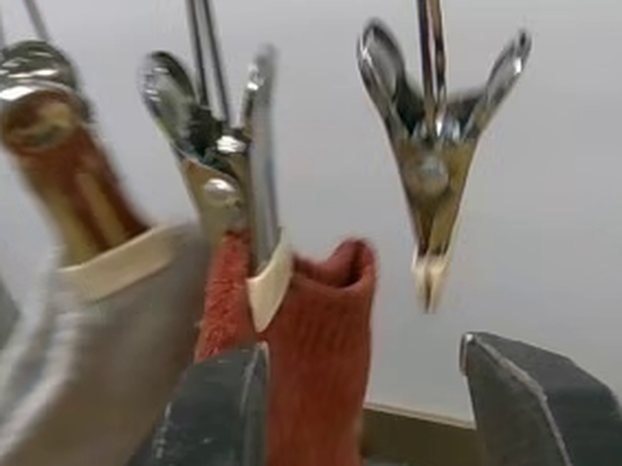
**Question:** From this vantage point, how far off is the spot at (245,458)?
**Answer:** Roughly 0.074 meters

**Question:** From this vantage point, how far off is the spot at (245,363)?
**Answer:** Roughly 0.088 meters

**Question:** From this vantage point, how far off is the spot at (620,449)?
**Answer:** Roughly 0.074 meters

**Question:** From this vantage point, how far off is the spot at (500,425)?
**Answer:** Roughly 0.089 meters

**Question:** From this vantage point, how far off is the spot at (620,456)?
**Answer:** Roughly 0.073 meters

